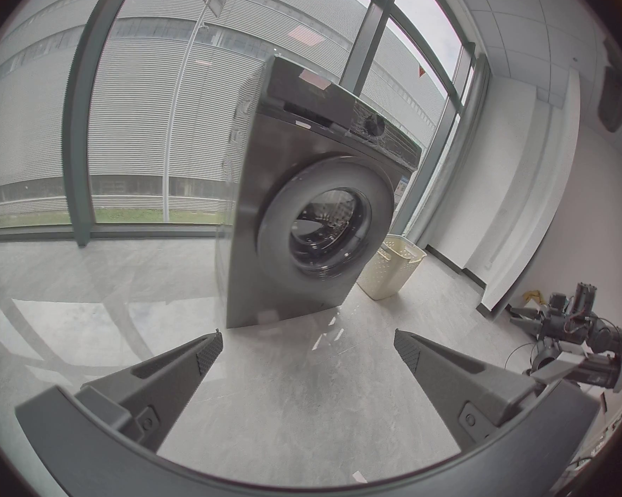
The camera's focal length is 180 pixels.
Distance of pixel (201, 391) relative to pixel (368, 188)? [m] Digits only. 0.822
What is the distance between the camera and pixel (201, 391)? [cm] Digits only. 42.2
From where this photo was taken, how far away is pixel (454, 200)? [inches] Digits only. 79.4
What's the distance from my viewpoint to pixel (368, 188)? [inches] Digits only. 21.2
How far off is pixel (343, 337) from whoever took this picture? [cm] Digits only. 80.0
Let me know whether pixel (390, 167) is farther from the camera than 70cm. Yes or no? No
